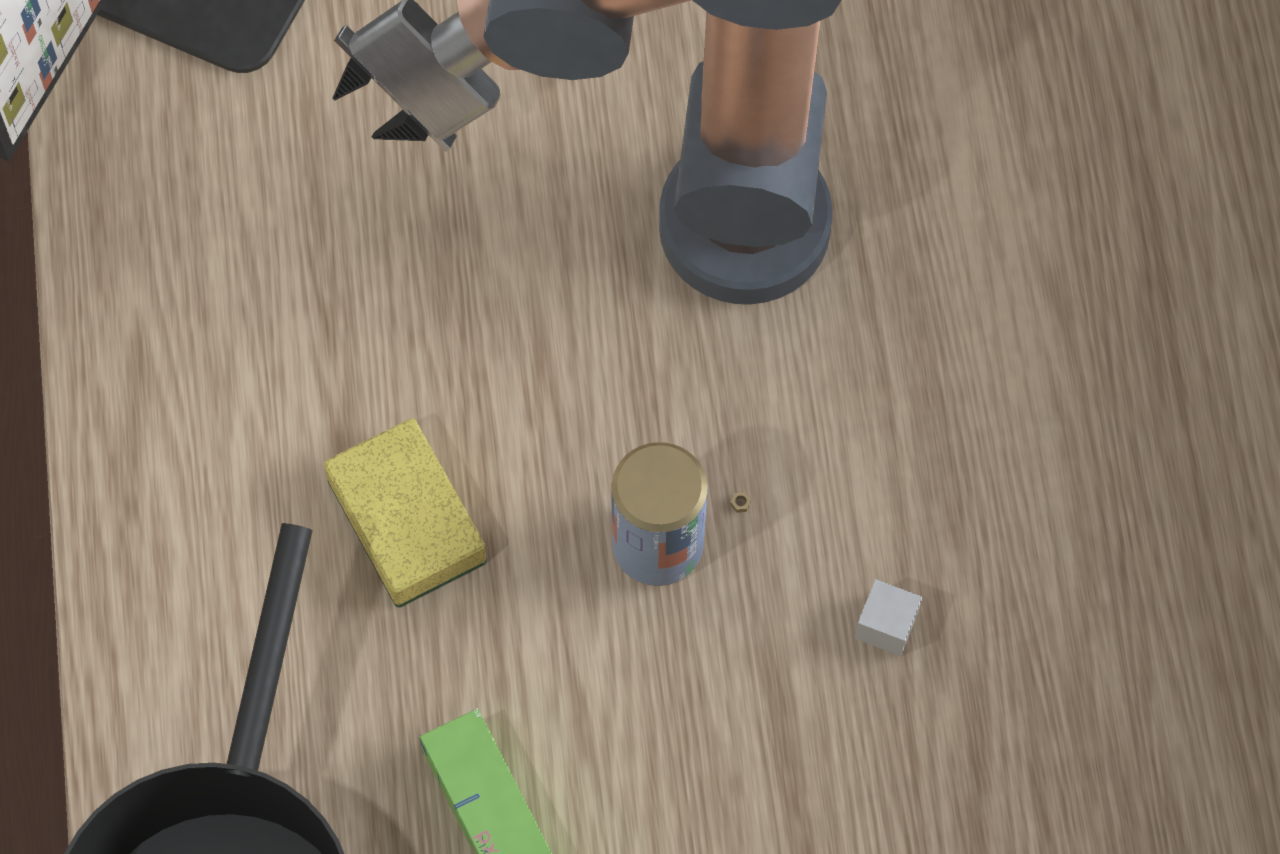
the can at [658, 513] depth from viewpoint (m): 2.21
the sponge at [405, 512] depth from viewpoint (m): 2.30
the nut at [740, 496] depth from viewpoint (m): 2.34
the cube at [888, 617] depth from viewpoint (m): 2.27
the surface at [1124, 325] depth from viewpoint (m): 2.40
